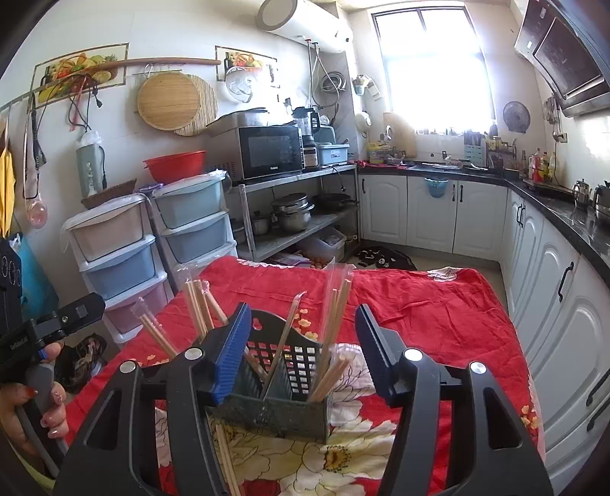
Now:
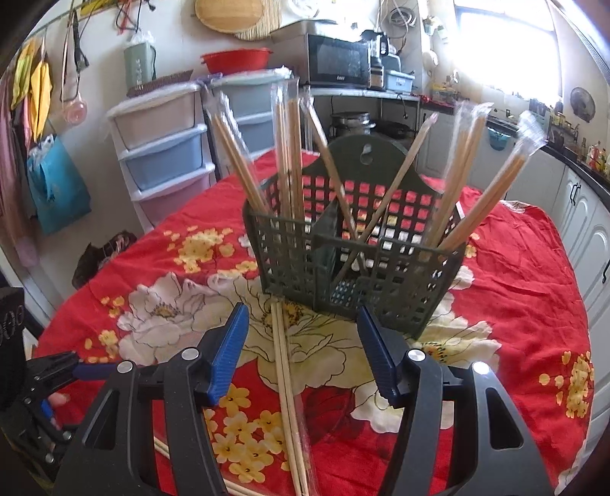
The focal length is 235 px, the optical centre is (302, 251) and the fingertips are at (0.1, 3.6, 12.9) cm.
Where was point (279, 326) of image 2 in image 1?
[222, 440]
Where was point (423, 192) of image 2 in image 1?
[307, 346]
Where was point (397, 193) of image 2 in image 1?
[286, 348]
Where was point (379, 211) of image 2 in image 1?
[274, 363]
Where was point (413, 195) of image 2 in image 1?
[300, 348]
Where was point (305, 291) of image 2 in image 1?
[235, 418]
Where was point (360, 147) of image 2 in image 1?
[251, 319]
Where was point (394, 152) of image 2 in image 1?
[277, 319]
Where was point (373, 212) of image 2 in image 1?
[271, 362]
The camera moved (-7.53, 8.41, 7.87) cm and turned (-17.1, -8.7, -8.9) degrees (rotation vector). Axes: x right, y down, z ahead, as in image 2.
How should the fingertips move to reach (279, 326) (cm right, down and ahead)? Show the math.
Same point in image 1: (222, 440)
Lens distortion: too large to triangulate
Depth by eye: about 21.8 cm
Right of the camera: about -2.3 cm
Down from the camera: about 7.2 cm
Offset = (right, down, depth) - fingertips = (-2.3, 7.2, 21.8) - (0.1, 3.6, 12.9) = (-2.4, 3.6, 8.9) cm
Between the fingers? no
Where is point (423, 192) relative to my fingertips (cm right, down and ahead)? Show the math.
Same point in image 1: (307, 346)
Lens distortion: too large to triangulate
Depth by eye: about 18.6 cm
Right of the camera: about 10.9 cm
Down from the camera: about -5.3 cm
Offset = (right, down, depth) - fingertips = (10.9, -5.3, 18.6) - (0.1, 3.6, 12.9) = (10.8, -8.9, 5.7) cm
Between the fingers? no
